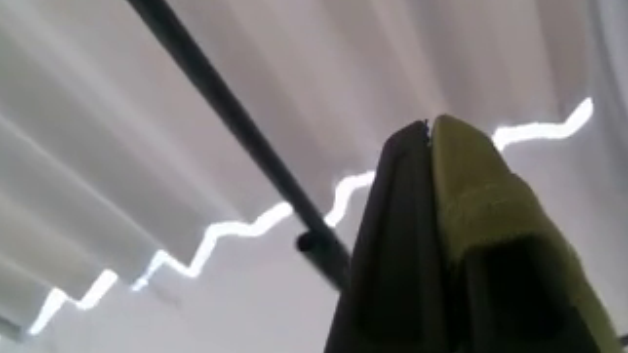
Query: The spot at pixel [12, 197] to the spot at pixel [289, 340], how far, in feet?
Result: 2.1 feet
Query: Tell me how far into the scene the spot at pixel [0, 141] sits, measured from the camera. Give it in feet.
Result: 4.2 feet
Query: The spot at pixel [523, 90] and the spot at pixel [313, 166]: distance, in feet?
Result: 1.7 feet
